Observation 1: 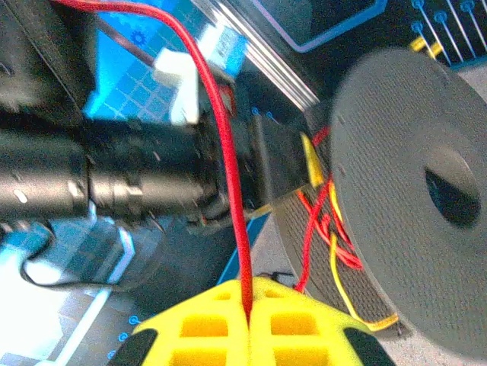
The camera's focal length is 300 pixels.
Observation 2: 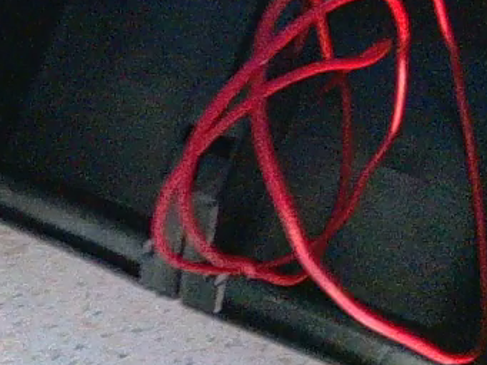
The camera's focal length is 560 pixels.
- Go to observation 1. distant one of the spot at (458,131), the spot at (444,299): spot at (458,131)
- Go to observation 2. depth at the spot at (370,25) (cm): 24.6
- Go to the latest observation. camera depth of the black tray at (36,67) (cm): 26.1
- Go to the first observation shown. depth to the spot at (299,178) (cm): 18.7
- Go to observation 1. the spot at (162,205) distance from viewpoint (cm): 15.8
